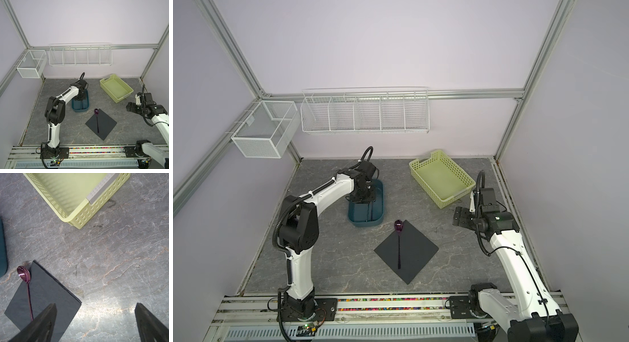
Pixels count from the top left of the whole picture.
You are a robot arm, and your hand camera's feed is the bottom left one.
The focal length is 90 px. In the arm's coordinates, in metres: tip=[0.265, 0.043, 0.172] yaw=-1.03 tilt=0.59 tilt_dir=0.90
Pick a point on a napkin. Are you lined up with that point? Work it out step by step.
Napkin: at (46, 297)
Going straight down, the gripper lands at: (108, 280)
Gap right in the image ≈ -0.186 m
Gap up in the image ≈ -0.054 m
Image right, in the arm's axes = (cos(yaw), sin(yaw)) = (cos(-1.03), sin(-1.03)) = (0.515, -0.857)
Image up, in the arm's axes = (-sin(yaw), cos(yaw)) = (0.857, 0.515)
Move = gap right · image right + gap up · image up = -0.186 · (0.515, -0.857) + (-0.054) · (0.857, 0.515) = (-0.142, 0.132) m
Goal = tip + move = (0.265, 0.043) + (-0.142, 0.132) = (0.123, 0.175) m
Distance to move = √((-0.142)² + 0.132²) = 0.194 m
Lined up (within 0.02 m)? 0.194 ≥ 0.02, so no
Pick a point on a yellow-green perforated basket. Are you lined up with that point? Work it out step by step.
Yellow-green perforated basket: at (81, 217)
Going straight down, the gripper lands at: (108, 280)
Gap right in the image ≈ -0.057 m
Gap up in the image ≈ 0.145 m
Image right, in the arm's axes = (cos(yaw), sin(yaw)) = (cos(-1.03), sin(-1.03)) = (0.515, -0.857)
Image up, in the arm's axes = (-sin(yaw), cos(yaw)) = (0.857, 0.515)
Move = gap right · image right + gap up · image up = -0.057 · (0.515, -0.857) + 0.145 · (0.857, 0.515) = (0.095, 0.124) m
Goal = tip + move = (0.265, 0.043) + (0.095, 0.124) = (0.360, 0.167) m
Distance to move = √(0.095² + 0.124²) = 0.156 m
Lined up (within 0.02 m)? 0.156 ≥ 0.02, so no
